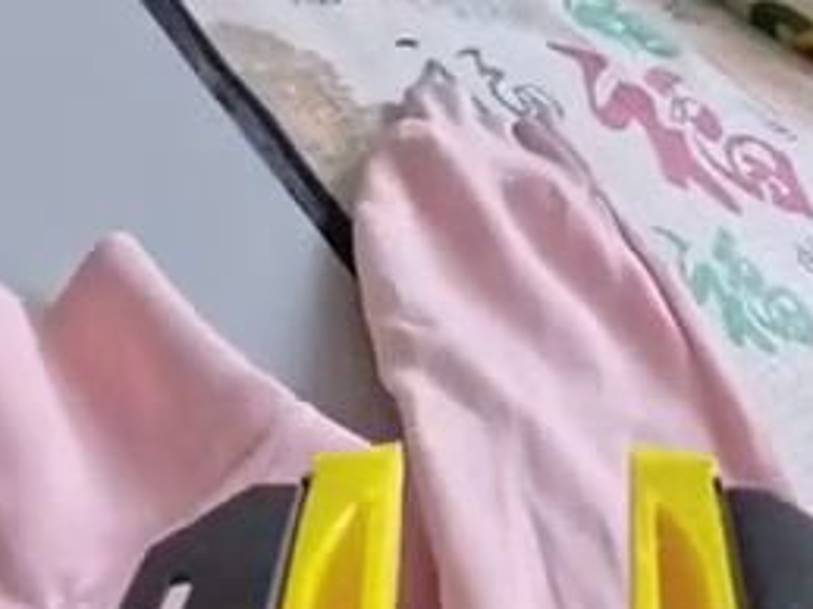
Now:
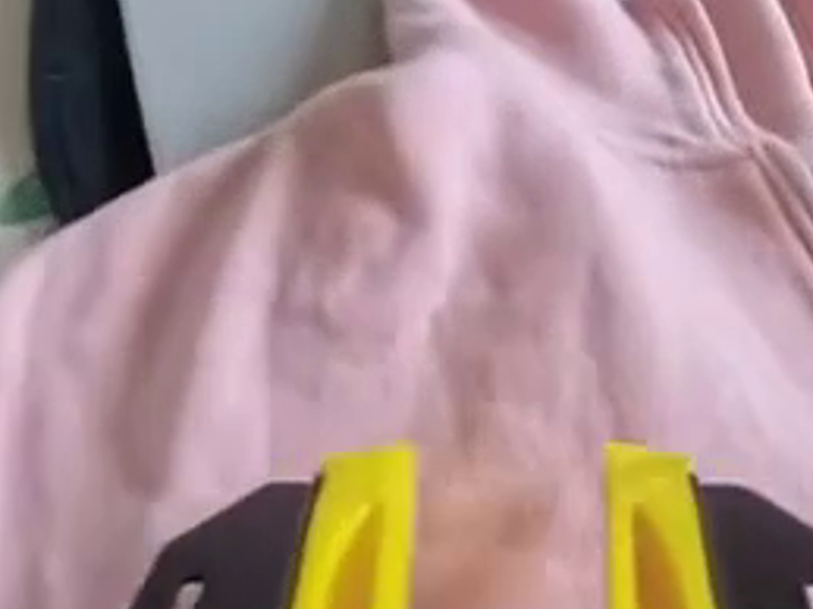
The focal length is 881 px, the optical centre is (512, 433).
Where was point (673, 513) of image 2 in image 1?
moved
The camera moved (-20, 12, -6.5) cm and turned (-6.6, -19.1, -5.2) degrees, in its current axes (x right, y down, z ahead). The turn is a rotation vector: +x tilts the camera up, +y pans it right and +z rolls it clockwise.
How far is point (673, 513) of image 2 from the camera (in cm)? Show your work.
Same point in image 1: it moved, so can't triangulate
Estimated depth ≈ 10.8 cm
